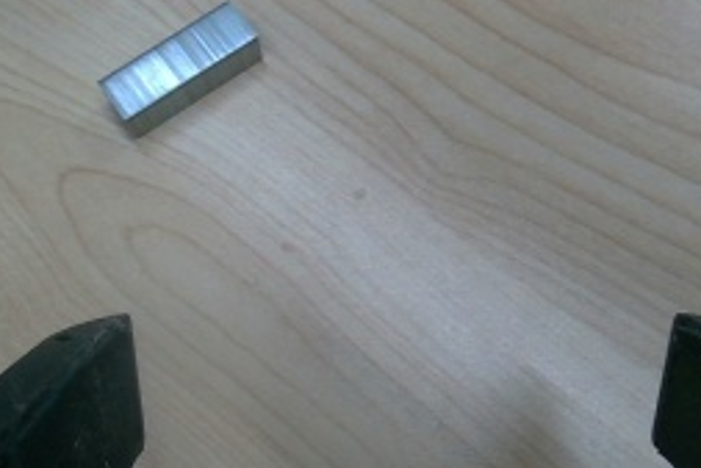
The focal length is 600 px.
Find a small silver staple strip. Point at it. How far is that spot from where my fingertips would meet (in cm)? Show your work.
Where the fingertips would meet: at (398, 347), depth ≈ 11.2 cm
Small silver staple strip: at (211, 51), depth ≈ 13.6 cm
Ahead = object depth − fingertip depth = 13.6 − 11.2 = 2.4 cm
Right of the fingertips ≈ -4.0 cm
Down from the fingertips ≈ -6.6 cm
Straight-line distance = √(ahead² + right² + down²) = √(2.4² + (-4.0)² + (-6.6)²) = 8.1 cm
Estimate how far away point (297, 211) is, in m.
0.136
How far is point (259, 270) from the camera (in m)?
0.133
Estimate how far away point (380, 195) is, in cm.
13.7
